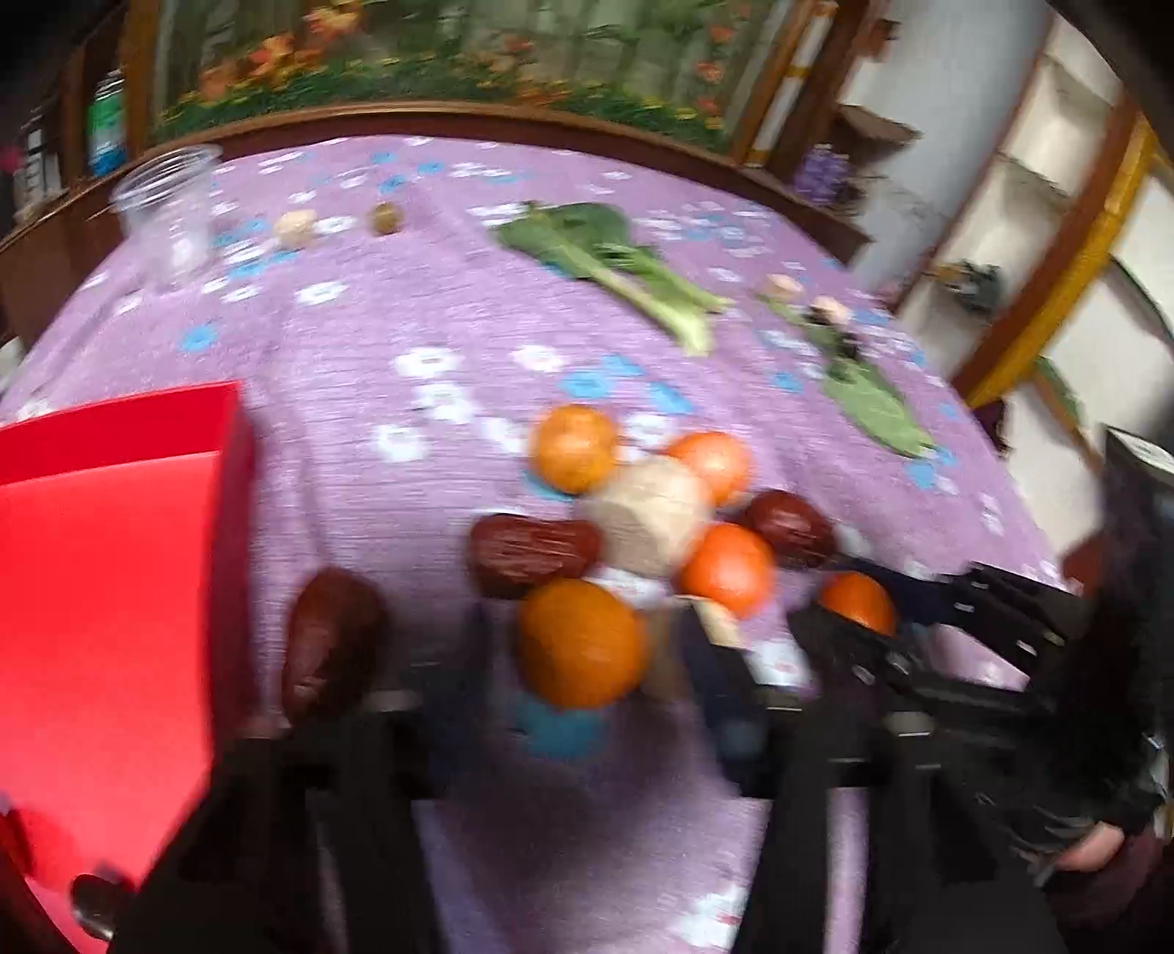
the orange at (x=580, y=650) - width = 0.034 metres
